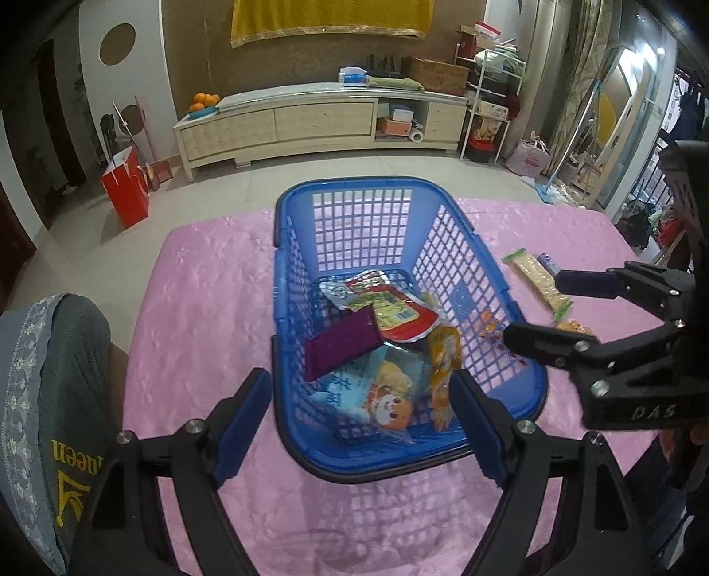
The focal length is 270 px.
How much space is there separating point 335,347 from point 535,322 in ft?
0.98

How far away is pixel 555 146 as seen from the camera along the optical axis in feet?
4.58

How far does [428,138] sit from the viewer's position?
147.6cm

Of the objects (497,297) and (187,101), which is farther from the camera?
(187,101)

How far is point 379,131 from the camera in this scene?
143.3 centimetres

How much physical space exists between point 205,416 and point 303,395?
0.15 m

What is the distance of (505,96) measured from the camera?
3.882 ft

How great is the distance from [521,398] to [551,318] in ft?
0.85

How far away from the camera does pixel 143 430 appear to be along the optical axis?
214 millimetres

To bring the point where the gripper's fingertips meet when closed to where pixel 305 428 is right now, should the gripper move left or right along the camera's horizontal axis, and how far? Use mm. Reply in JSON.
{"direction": "left", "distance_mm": 32}

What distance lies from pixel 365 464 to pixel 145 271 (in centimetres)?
122.5

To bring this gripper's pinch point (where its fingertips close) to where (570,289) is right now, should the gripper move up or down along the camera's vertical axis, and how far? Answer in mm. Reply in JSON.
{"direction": "up", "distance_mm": 41}

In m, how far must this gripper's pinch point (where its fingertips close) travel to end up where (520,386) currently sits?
0.13

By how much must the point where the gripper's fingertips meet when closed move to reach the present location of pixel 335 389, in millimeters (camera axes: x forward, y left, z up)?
(72, 18, -37)

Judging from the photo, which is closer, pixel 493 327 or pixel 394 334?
pixel 493 327

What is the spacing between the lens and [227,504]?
187 millimetres

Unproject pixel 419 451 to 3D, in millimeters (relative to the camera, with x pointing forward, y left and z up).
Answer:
(125, -32, -82)

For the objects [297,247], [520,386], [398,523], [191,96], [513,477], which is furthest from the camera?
[191,96]

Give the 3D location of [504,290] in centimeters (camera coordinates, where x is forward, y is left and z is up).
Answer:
(19.9, -11.9, 0.6)

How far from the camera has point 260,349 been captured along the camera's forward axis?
29.5 centimetres

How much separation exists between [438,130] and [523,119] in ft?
2.14

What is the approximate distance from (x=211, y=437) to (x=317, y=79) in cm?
188.8

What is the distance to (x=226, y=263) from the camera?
36.8 centimetres

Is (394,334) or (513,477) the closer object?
(513,477)

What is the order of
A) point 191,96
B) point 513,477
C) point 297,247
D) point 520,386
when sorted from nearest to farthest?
point 513,477, point 520,386, point 297,247, point 191,96

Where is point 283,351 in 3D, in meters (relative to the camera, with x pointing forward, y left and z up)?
(0.162, 0.046, -0.034)

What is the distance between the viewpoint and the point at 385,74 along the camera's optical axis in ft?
4.02
